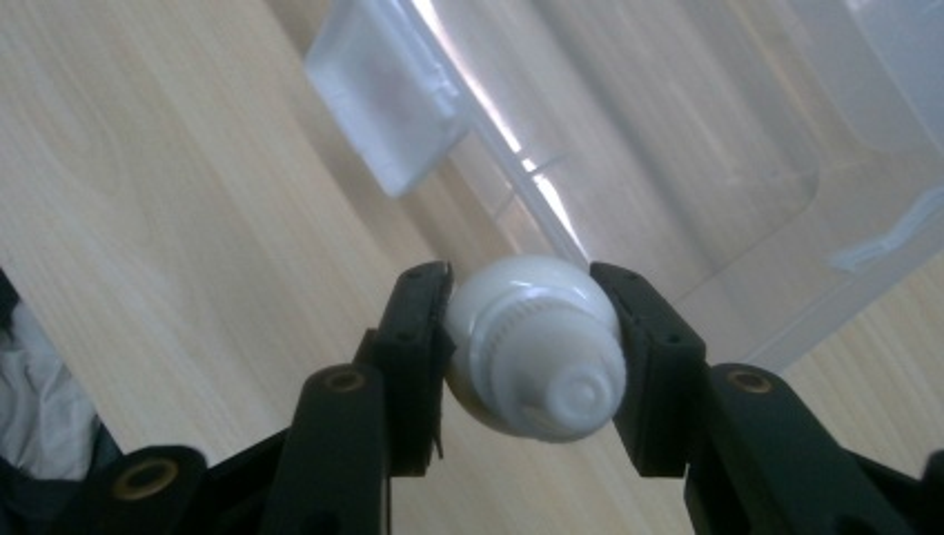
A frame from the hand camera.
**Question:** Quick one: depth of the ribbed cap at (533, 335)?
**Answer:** Approximately 7.4 cm.

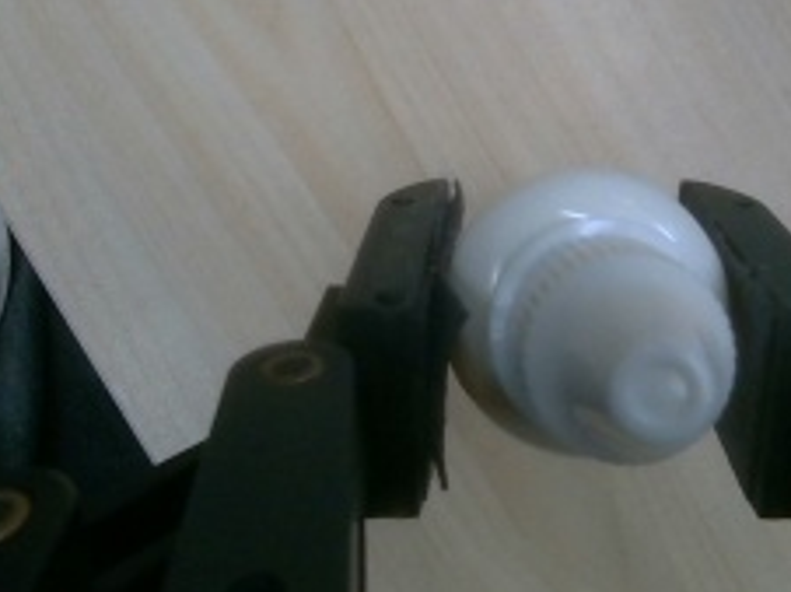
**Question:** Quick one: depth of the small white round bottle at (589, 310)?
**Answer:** Approximately 7.2 cm.

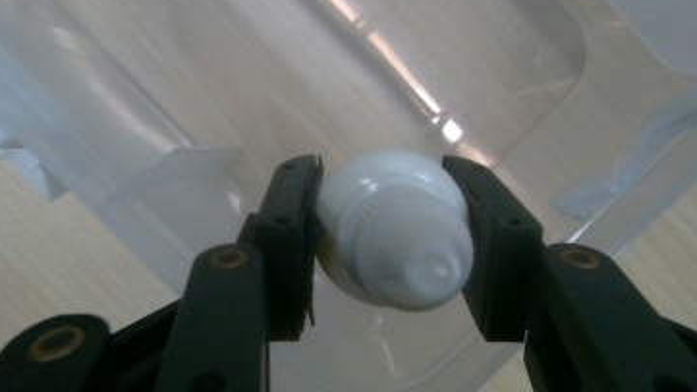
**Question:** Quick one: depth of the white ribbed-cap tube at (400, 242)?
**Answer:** Approximately 7.1 cm.

